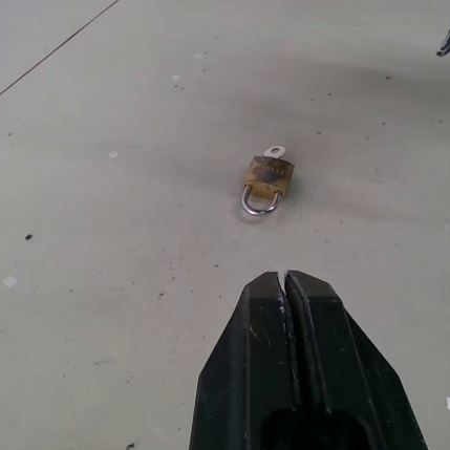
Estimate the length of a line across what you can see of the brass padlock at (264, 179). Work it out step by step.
Actual size ≈ 2.1 cm
Edge pixels: (247, 174), (286, 186)
Size in the image = √((286 − 247)² + (186 − 174)²) = 41 px
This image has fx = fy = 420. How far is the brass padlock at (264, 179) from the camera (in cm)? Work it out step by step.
Distance from the camera = focal length × actual size / size in the image = 420 × 2.1 / 41 = 21.5 cm
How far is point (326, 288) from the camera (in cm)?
7.9
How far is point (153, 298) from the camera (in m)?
0.176
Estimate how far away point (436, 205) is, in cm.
21.7
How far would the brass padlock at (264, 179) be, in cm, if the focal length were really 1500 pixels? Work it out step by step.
Distance from the camera = focal length × actual size / size in the image = 1500 × 2.1 / 41 = 76.8 cm
